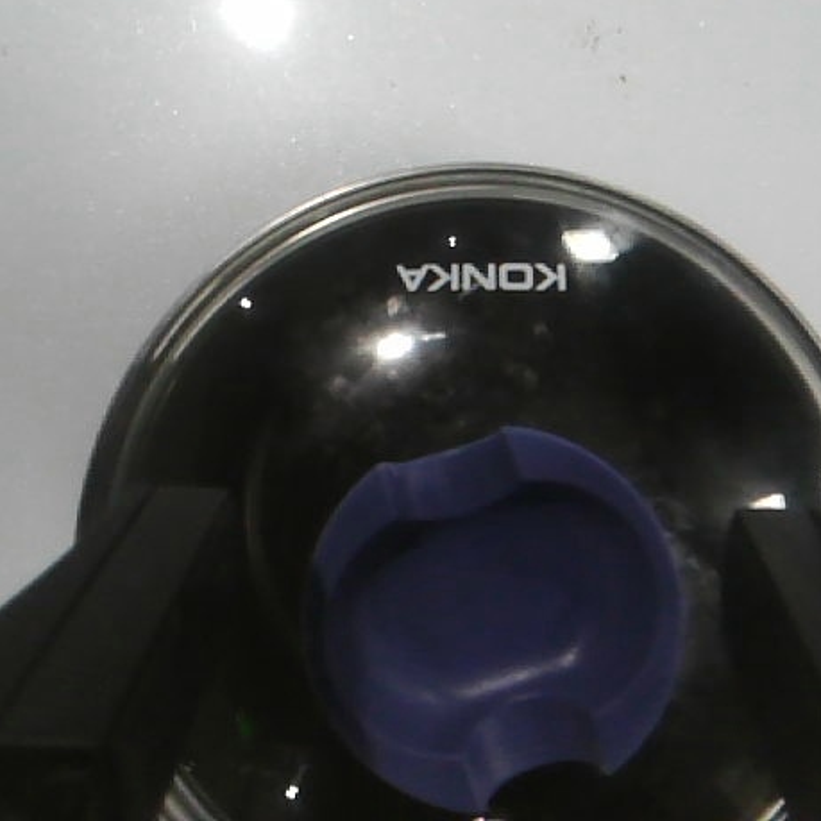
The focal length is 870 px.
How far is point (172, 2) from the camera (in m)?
0.29
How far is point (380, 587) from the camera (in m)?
0.14
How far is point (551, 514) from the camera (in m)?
0.14
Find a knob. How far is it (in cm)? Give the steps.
Pixel: (496, 616)
Edges: (317, 676), (677, 560)
Apparent size = √((677 − 317)² + (676 − 560)²) = 378 px
Real size ≈ 6.0 cm
Depth = focal length × real size ÷ apparent size = 870 × 6.0 ÷ 378 = 13.8 cm
